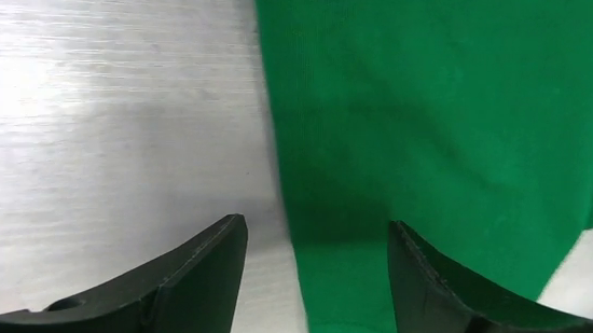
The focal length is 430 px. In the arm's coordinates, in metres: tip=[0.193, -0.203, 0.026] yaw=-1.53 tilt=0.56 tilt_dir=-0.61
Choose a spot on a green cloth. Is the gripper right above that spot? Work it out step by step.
Green cloth: pixel (471, 71)
Where the gripper would land: (304, 212)
Offset right in the image: about 0.064 m
Offset up in the image: about 0.048 m
Image right, in the arm's axes = (cos(yaw), sin(yaw)) = (cos(-1.53), sin(-1.53)) = (0.041, -0.999)
Image up, in the arm's axes = (-sin(yaw), cos(yaw)) = (0.999, 0.041)
Move = offset right * image right + offset up * image up = 0.064 * (0.041, -0.999) + 0.048 * (0.999, 0.041) = (0.051, -0.062) m
Goal = tip + move = (0.193, -0.203) + (0.051, -0.062) = (0.244, -0.265) m
Length of the move = sqrt(0.051^2 + (-0.062)^2) = 0.080 m
Lined up (within 0.02 m)? 0.080 >= 0.02, so no
